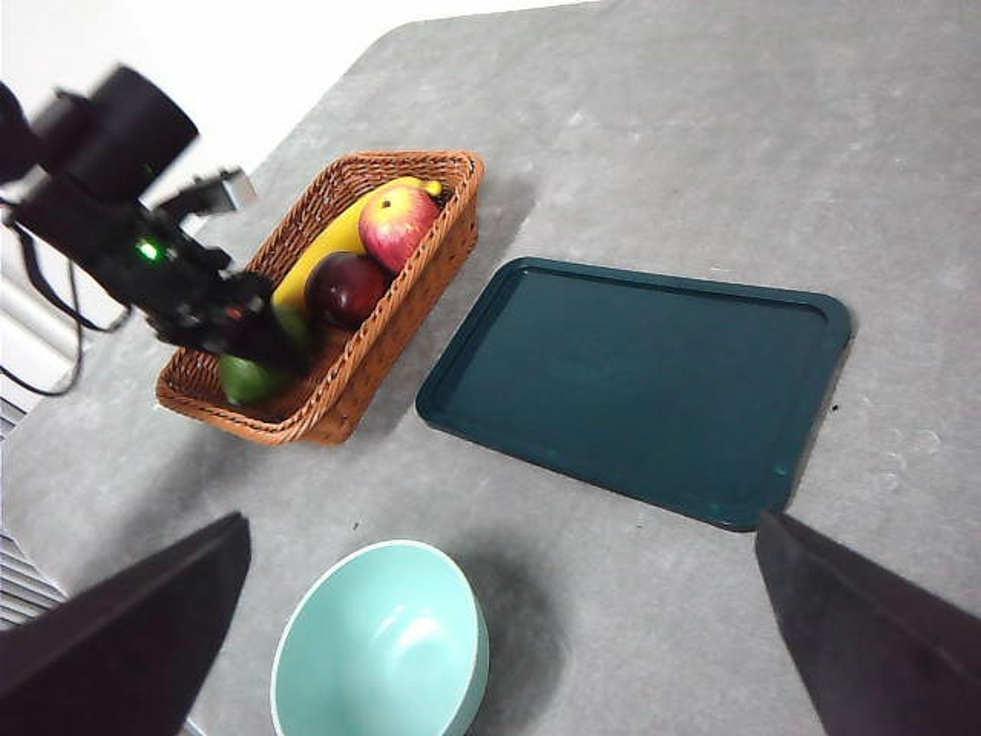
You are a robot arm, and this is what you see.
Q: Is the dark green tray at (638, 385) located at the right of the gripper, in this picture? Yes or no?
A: yes
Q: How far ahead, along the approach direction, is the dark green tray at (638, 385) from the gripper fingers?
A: Along where the gripper points, the separation between its tips and the dark green tray at (638, 385) is 30.9 cm.
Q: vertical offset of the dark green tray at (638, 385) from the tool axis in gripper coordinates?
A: In the gripper's frame, the vertical correction needed to align with the dark green tray at (638, 385) is 10.2 cm down.
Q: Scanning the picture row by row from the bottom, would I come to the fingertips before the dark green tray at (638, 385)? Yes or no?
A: Yes.
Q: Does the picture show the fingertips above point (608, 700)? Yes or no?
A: Yes.
